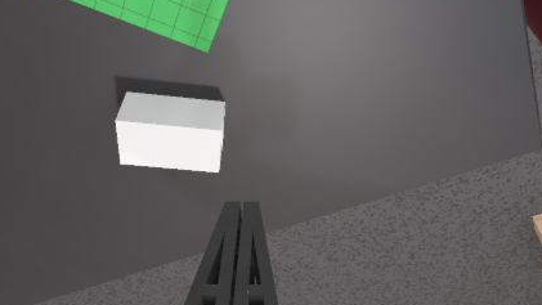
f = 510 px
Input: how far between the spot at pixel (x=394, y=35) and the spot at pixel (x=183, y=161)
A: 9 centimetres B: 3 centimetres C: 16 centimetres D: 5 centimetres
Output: C
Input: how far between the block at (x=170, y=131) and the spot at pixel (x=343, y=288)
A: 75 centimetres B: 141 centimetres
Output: B
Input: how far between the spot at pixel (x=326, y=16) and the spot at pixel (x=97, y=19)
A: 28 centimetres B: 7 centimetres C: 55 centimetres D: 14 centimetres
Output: D
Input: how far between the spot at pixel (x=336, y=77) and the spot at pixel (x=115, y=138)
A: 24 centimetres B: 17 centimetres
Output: B
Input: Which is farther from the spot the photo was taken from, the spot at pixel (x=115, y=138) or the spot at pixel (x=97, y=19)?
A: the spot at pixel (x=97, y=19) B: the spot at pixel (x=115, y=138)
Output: B
